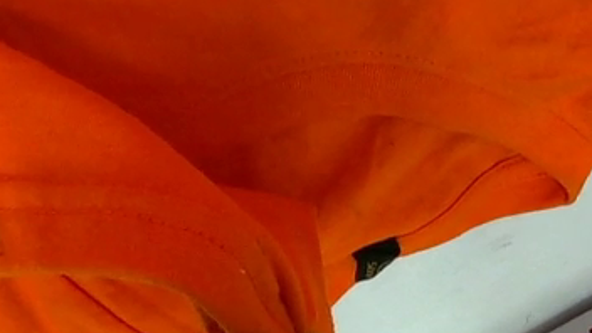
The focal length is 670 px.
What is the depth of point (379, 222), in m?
0.23
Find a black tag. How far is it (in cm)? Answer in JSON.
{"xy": [374, 258], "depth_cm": 23.8}
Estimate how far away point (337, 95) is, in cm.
19.2
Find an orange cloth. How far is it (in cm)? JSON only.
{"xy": [453, 14], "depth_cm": 18.5}
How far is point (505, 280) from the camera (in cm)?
29.1
